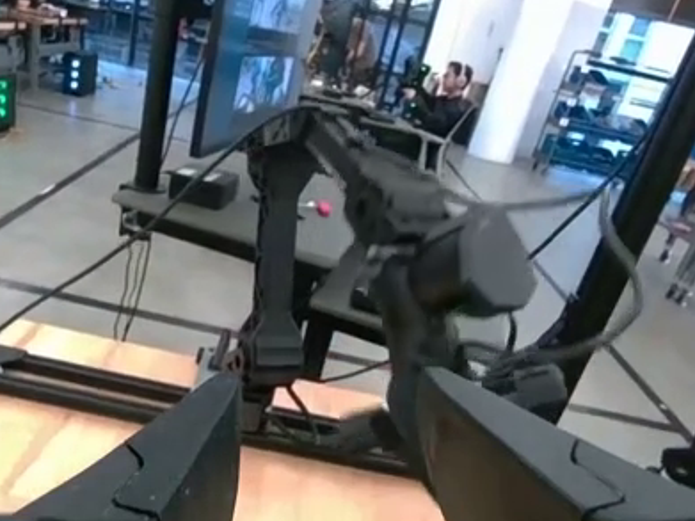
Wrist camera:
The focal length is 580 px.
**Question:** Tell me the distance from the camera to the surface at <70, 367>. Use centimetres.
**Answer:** 74.6

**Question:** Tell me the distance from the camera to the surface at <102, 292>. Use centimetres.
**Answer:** 262.4

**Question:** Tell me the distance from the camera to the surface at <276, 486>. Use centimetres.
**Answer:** 68.3

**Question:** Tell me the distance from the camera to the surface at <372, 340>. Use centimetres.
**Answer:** 101.7

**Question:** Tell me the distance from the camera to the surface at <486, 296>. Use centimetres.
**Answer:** 40.4

